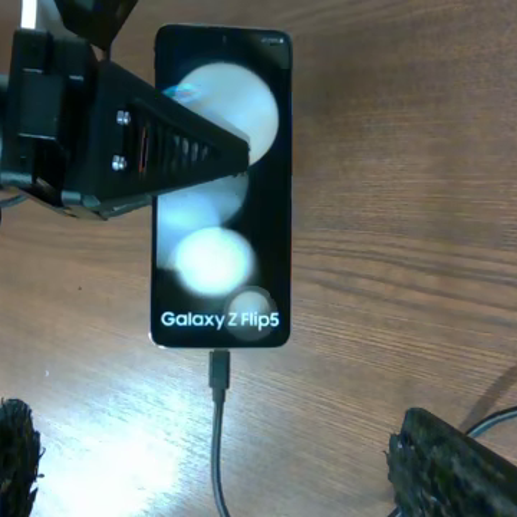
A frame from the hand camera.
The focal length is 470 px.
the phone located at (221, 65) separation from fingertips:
195 mm
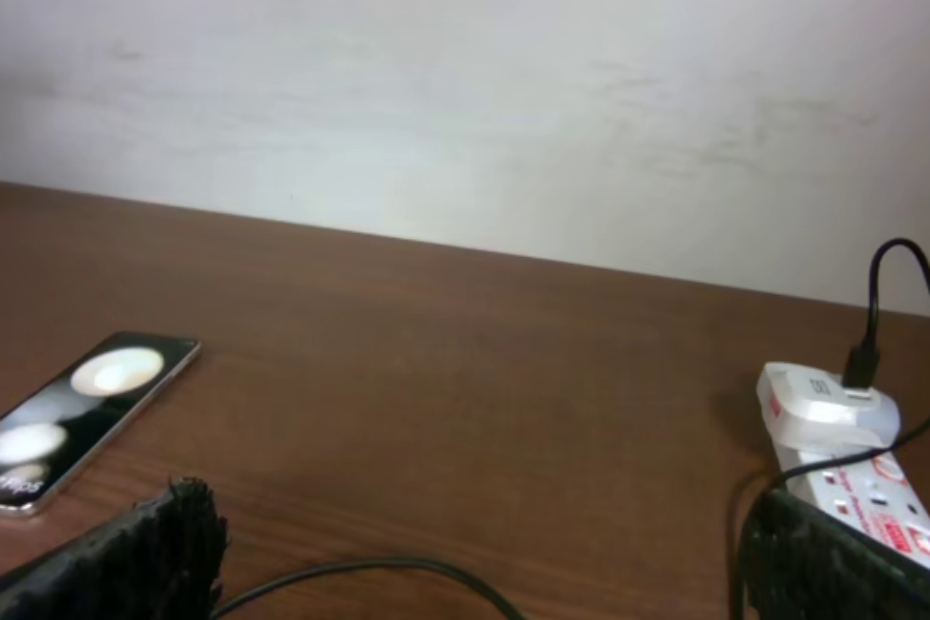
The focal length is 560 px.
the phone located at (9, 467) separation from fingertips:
348 mm
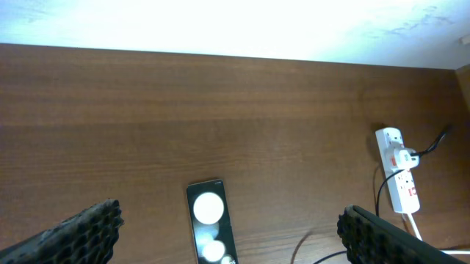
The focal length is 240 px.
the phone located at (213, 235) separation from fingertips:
365 mm
